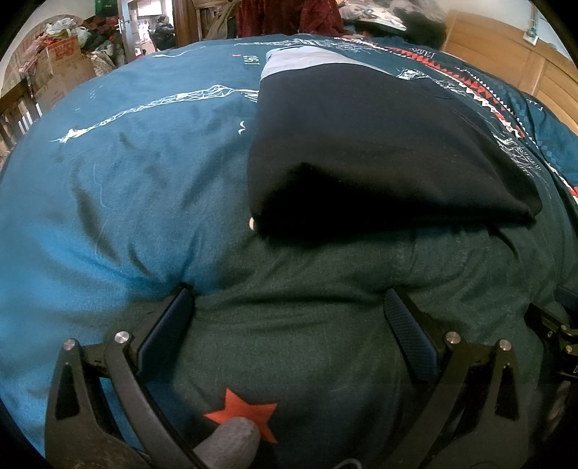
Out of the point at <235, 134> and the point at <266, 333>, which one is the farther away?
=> the point at <235, 134>
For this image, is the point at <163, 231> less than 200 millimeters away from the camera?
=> yes
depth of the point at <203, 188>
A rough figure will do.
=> 120 millimeters
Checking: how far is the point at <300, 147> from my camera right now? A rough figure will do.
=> 104 millimeters
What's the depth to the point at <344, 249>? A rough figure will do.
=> 100 millimeters
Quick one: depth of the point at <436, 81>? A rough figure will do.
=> 298 millimeters
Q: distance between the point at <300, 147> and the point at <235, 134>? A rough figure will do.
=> 71 millimeters
